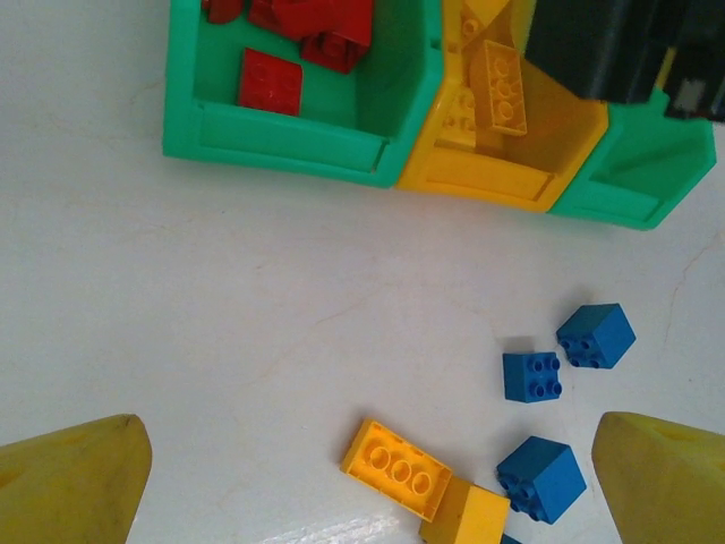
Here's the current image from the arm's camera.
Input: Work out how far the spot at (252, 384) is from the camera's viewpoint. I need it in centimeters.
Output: 23.2
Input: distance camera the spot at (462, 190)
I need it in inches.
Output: 10.5
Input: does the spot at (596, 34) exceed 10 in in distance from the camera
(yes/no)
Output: no
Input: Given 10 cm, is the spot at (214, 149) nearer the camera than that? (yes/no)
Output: no
